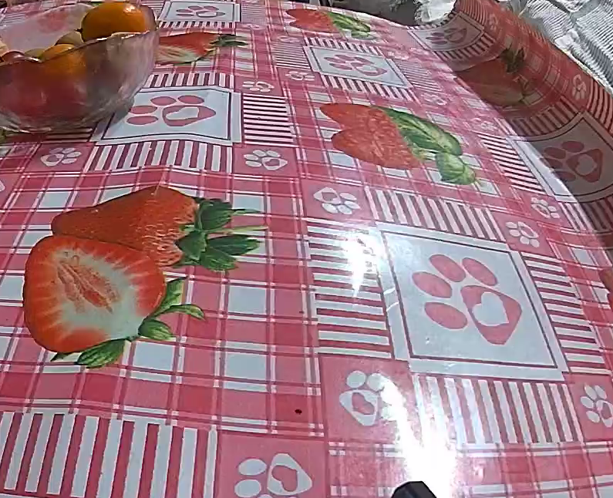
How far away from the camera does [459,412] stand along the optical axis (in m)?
0.14

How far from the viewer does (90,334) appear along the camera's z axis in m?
0.13

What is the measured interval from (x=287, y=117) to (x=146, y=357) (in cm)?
17.2

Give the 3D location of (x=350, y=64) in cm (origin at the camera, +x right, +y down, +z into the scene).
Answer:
(4.1, -14.6, 35.5)

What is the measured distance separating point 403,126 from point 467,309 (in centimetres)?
14.4

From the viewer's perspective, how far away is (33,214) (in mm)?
168

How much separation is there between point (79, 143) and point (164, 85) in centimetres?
8.1

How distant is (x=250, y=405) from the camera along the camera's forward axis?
12.4 centimetres

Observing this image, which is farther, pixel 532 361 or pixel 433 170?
pixel 433 170

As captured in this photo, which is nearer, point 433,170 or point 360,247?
point 360,247

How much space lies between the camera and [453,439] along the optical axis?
0.423 ft

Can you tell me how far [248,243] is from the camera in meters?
0.17

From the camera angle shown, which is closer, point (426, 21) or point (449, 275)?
point (449, 275)

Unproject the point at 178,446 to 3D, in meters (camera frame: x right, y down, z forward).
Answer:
(-0.032, 0.050, 0.110)

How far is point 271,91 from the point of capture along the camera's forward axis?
28.5cm

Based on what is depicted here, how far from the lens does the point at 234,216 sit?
183 mm

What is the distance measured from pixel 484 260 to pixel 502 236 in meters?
0.03

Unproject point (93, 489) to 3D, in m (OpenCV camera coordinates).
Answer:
(-0.050, 0.058, 0.095)

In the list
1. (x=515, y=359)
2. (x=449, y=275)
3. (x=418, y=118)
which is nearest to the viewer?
(x=515, y=359)

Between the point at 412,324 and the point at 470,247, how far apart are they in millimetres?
61

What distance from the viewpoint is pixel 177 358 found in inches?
5.13

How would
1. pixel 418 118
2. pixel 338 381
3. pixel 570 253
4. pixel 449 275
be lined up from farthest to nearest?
pixel 418 118 > pixel 570 253 > pixel 449 275 > pixel 338 381

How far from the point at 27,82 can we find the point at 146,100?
0.242ft
